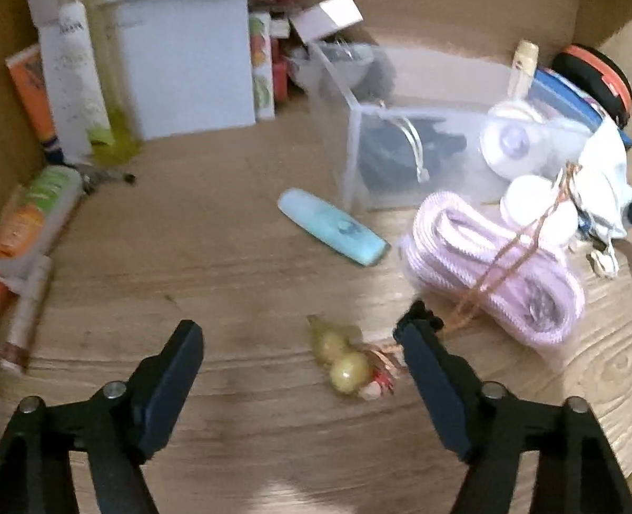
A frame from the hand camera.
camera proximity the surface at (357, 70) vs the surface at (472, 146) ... The surface at (472, 146)
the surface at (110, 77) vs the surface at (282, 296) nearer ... The surface at (282, 296)
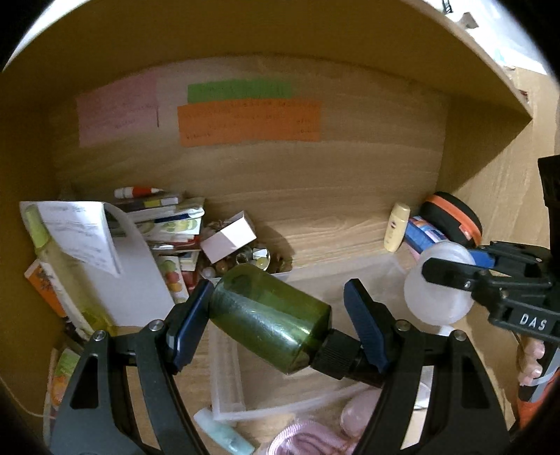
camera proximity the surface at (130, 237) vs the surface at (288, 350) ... The surface at (288, 350)
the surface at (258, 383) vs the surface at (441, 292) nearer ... The surface at (441, 292)
